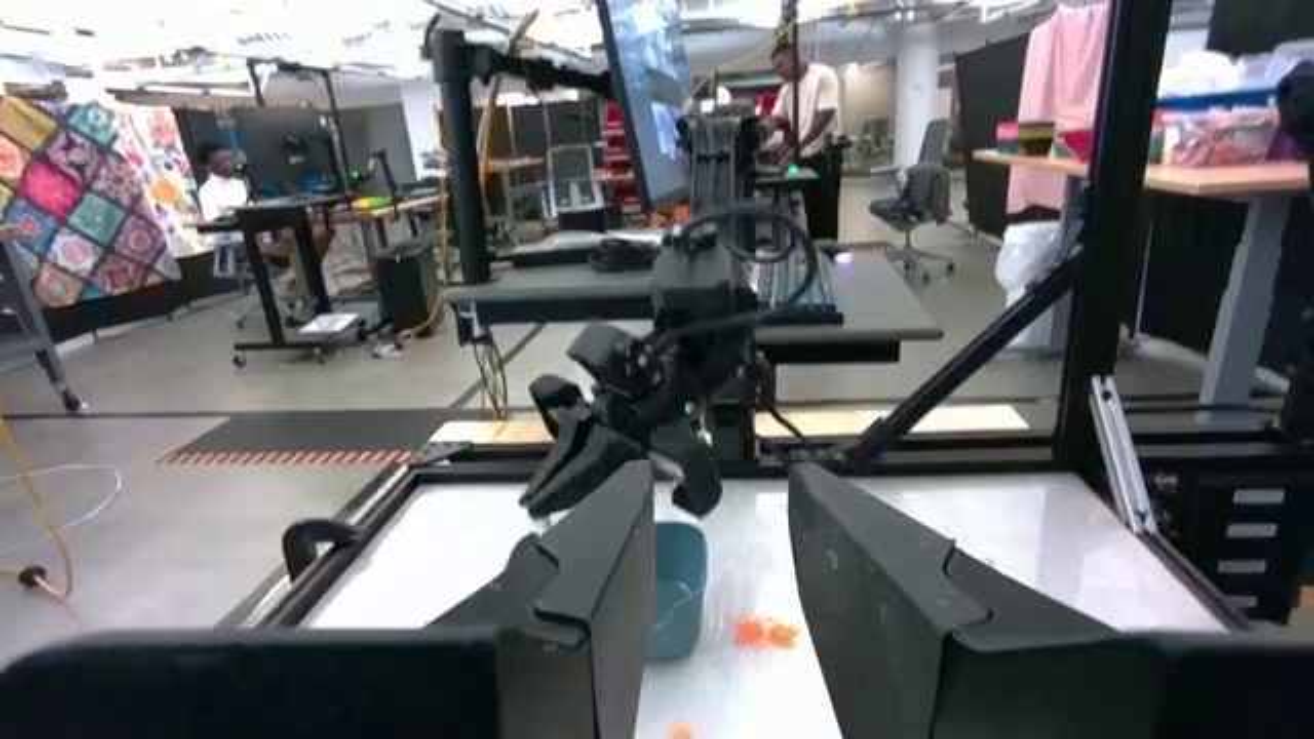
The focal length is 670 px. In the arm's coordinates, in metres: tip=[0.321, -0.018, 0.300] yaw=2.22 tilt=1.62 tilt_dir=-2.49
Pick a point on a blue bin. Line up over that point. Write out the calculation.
Blue bin: pixel (682, 542)
Spot straight below the gripper: below the image
Error right in the image: about -0.009 m
Error up in the image: about 0.377 m
Image right, in the arm's axes = (cos(yaw), sin(yaw)) = (cos(2.22), sin(2.22)) = (-0.605, 0.797)
Image up, in the arm's axes = (-sin(yaw), cos(yaw)) = (-0.797, -0.605)
Move = error right * image right + error up * image up = -0.009 * (-0.605, 0.797) + 0.377 * (-0.797, -0.605) = (-0.295, -0.235) m
Target = tip + move = (0.321, -0.018) + (-0.295, -0.235) = (0.026, -0.253) m
Distance to move = sqrt((-0.295)^2 + (-0.235)^2) = 0.377 m
Lined up already (within 0.02 m)? 0.377 >= 0.02, so no
